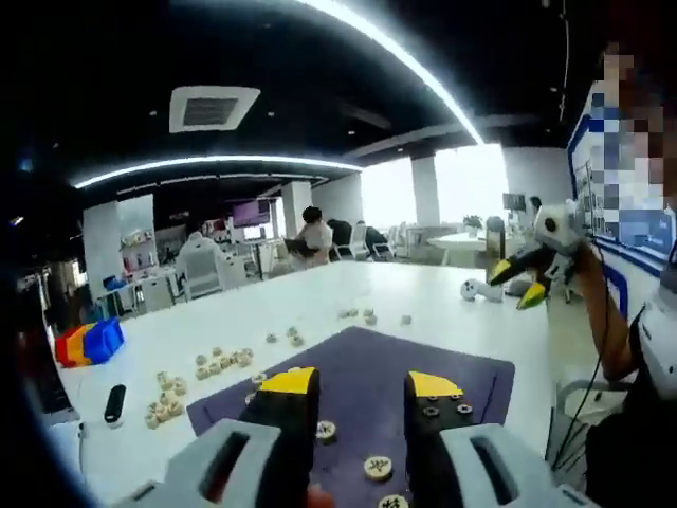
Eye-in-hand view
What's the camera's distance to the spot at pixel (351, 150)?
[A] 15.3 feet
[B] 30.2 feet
A
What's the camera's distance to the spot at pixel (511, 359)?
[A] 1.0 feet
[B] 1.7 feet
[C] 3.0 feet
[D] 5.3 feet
A
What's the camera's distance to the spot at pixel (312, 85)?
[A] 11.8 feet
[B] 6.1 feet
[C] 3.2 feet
B
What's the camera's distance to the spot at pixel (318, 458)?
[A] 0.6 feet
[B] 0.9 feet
A
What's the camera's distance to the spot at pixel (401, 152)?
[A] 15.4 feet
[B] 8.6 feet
A
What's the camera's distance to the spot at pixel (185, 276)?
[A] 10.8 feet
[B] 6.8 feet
B
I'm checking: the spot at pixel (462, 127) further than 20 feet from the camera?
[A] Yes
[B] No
B
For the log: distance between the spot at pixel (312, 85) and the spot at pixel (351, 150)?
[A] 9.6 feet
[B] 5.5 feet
A
